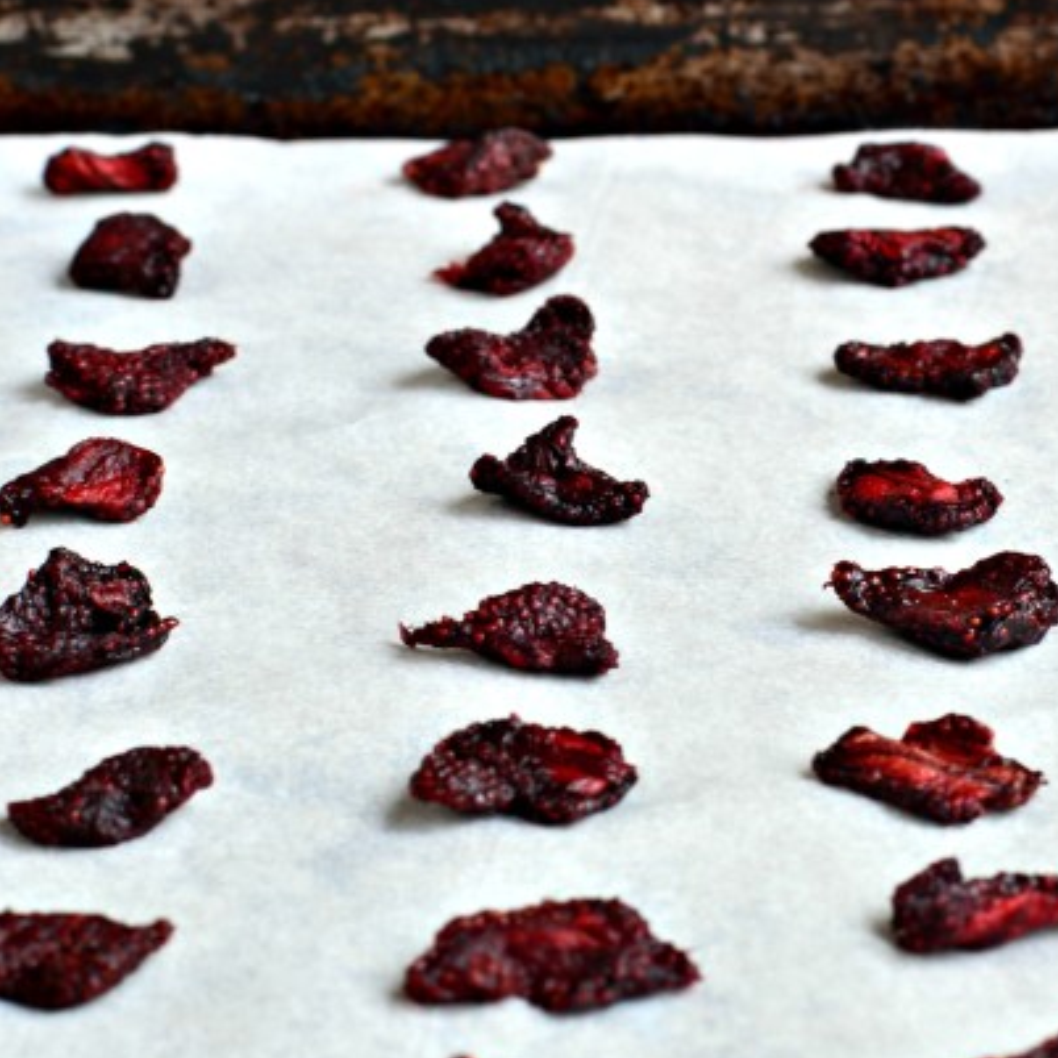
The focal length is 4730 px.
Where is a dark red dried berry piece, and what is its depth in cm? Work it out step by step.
Location: (548, 956)
Opposite edges: (411, 964), (693, 961)
Size in pixels = sqrt((693 - 411)^2 + (964 - 961)^2) = 282 px
Actual size ≈ 3.1 cm
Depth = focal length * actual size / size in pixels = 4730 * 3.1 / 282 = 52.0 cm
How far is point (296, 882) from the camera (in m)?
0.543
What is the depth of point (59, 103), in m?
0.693
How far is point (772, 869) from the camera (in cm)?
54.5
